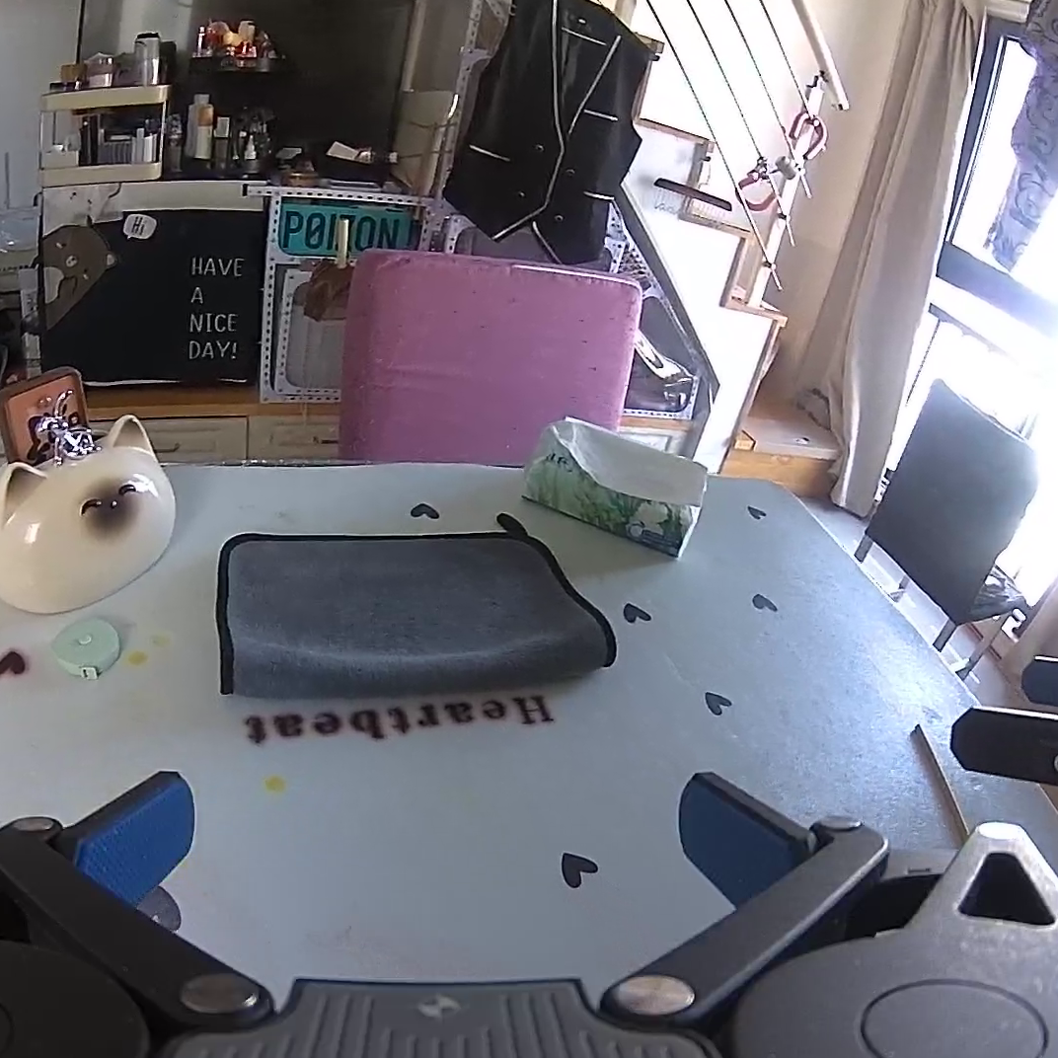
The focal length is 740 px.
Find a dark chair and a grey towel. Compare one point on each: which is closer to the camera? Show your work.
Dark chair: at (950, 519), depth: about 139.1 cm
Grey towel: at (398, 613), depth: about 57.9 cm
Compare the depths: 57.9 < 139.1
Closer: grey towel
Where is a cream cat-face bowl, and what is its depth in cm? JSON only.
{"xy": [74, 530], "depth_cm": 49.9}
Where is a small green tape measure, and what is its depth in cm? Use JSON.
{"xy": [88, 647], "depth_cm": 49.5}
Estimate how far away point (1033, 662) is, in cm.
22.8
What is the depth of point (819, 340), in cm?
261.6
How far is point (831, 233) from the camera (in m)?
2.34
